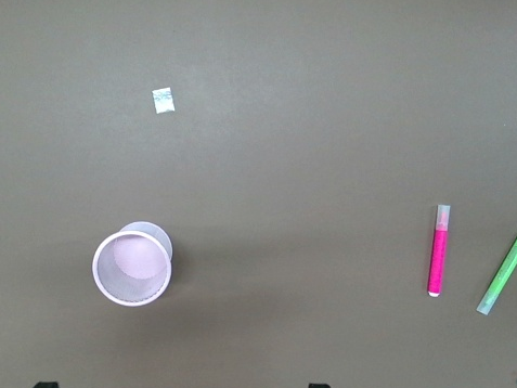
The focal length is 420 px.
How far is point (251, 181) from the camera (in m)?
0.57
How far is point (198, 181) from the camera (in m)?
0.57
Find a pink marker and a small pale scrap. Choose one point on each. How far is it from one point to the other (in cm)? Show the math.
Pink marker: at (442, 208), depth ~ 58.4 cm
Small pale scrap: at (163, 100), depth ~ 54.8 cm
Difference in the image plane ~ 41.1 cm
Depth difference = 58.4 - 54.8 = 3.6 cm
Distance = sqrt(difference in the image plane**2 + depth difference**2) = sqrt(41.1**2 + 3.6**2) = 41.3 cm
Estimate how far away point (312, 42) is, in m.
0.54
